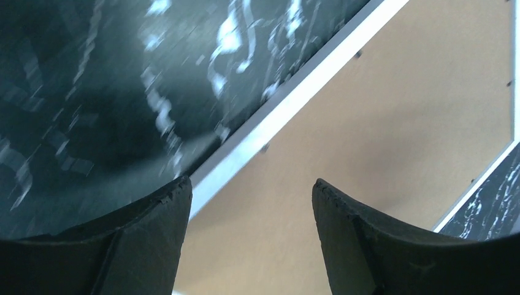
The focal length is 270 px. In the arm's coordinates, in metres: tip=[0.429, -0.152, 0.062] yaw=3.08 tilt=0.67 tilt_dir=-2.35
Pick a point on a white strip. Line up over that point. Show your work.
White strip: at (297, 91)
Spot straight below the gripper: (225, 156)
Gap right in the picture ≈ 0.056 m
Gap up in the picture ≈ 0.040 m
Picture right, in the arm's axes = (cos(yaw), sin(yaw)) = (cos(3.08), sin(3.08)) = (-0.998, 0.062)
Picture up, in the arm's axes = (-sin(yaw), cos(yaw)) = (-0.062, -0.998)
Move = gap right * picture right + gap up * picture up = 0.056 * (-0.998, 0.062) + 0.040 * (-0.062, -0.998) = (-0.058, -0.036) m
New position = tip + move = (0.429, -0.152) + (-0.058, -0.036) = (0.371, -0.188) m
Length of the move = sqrt((-0.058)^2 + (-0.036)^2) = 0.068 m
Lined up already (within 0.02 m)? 0.068 >= 0.02, so no
